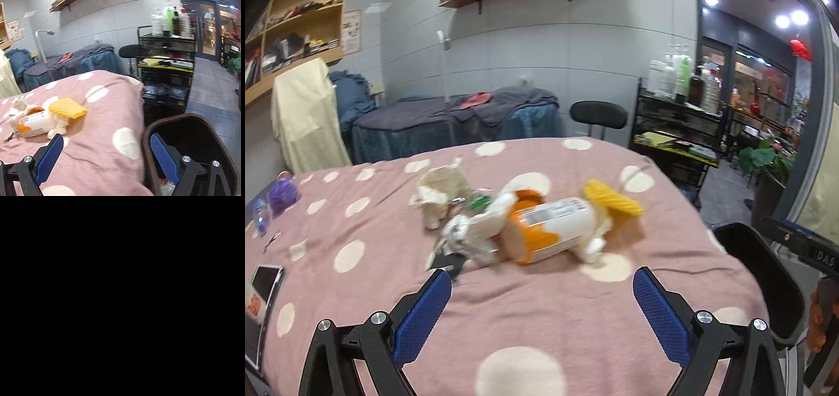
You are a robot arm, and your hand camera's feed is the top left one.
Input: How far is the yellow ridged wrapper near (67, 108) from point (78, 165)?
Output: 15.9 centimetres.
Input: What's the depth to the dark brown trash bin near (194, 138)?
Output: 31.4 centimetres.
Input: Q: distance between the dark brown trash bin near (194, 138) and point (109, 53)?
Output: 104.0 centimetres.
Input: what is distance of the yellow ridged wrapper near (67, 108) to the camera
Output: 28.0 centimetres.
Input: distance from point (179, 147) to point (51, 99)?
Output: 50.9 centimetres.
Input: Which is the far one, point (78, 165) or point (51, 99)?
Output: Point (51, 99).
